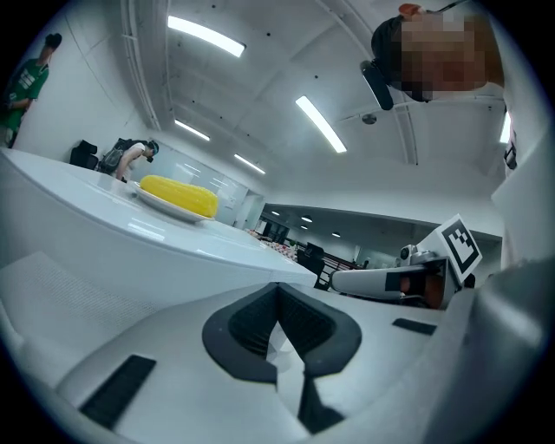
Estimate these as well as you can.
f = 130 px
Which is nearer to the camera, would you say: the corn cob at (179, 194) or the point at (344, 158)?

the corn cob at (179, 194)

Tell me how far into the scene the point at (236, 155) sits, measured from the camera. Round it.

13 feet

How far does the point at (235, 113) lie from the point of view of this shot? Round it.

10 feet

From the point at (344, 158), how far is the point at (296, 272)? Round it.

13 feet

